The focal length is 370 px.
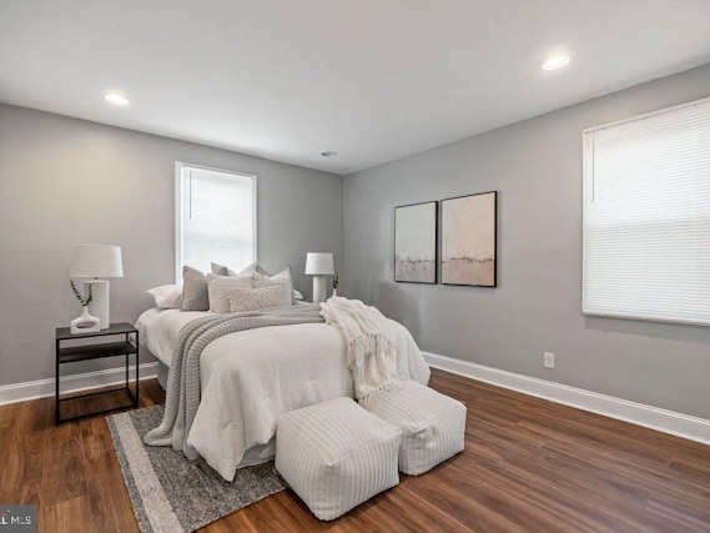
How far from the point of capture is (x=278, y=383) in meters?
2.17

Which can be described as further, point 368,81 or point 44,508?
point 368,81

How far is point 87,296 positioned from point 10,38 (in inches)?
73.8

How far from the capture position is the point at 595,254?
3024 mm

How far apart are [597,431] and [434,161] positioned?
299 cm

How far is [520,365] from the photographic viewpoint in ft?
11.4

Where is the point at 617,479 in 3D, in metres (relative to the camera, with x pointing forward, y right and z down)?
(2.07, 1.47, 1.20)

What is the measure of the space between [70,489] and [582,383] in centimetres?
360

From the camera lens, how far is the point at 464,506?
1.83m

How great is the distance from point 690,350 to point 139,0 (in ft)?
13.3

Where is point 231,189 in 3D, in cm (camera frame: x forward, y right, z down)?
(435, -148, -92)

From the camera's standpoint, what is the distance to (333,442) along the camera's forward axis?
71.2 inches

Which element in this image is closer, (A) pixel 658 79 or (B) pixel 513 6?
(B) pixel 513 6

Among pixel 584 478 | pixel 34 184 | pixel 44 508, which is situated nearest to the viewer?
pixel 44 508

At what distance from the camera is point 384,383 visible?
2.52 m

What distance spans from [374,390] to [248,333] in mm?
923

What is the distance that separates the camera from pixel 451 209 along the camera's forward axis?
4056 mm

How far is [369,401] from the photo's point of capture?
7.96ft

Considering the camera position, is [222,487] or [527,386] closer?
[222,487]

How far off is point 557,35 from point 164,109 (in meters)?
3.03

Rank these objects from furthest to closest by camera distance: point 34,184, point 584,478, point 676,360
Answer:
point 34,184 → point 676,360 → point 584,478

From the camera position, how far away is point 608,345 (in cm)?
297

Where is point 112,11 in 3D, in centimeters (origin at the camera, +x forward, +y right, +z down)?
(196, -131, -138)
